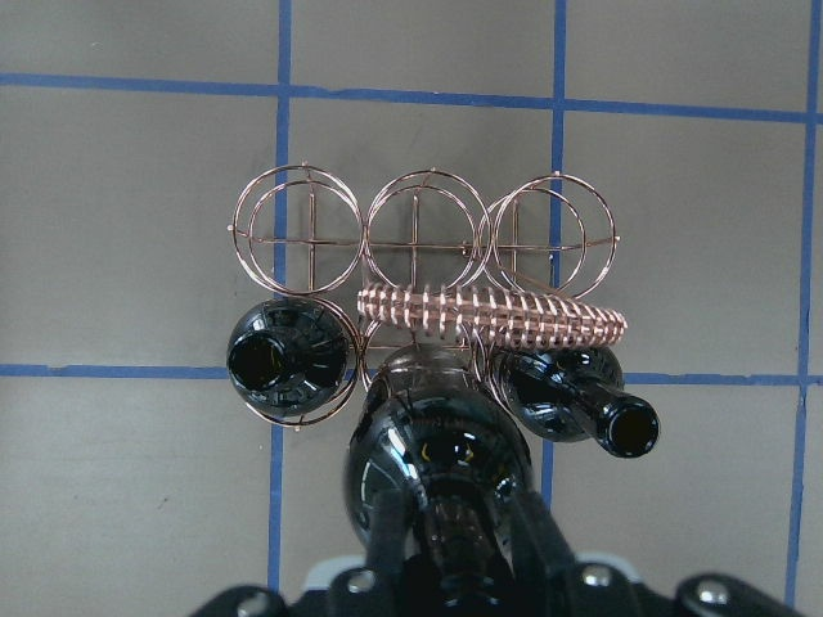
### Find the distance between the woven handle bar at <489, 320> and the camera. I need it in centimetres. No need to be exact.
Approximately 19 centimetres.

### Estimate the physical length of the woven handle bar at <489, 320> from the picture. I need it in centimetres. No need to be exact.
Best guess, 9 centimetres.

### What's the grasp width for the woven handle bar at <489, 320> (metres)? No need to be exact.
Looks like 0.02 metres.

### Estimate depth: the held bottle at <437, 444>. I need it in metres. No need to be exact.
It's roughly 0.20 metres from the lens.

